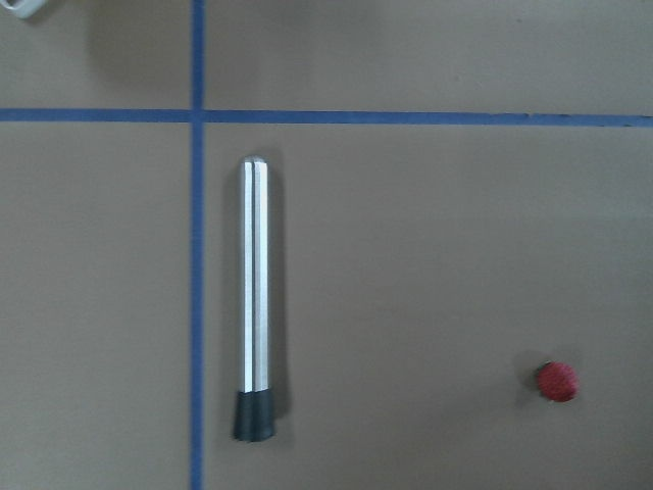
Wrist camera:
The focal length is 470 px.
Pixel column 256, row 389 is 2.1 cm above the table.
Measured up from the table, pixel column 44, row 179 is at 0.0 cm.
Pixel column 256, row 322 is 1.5 cm above the table.
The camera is 37.1 cm above the table.
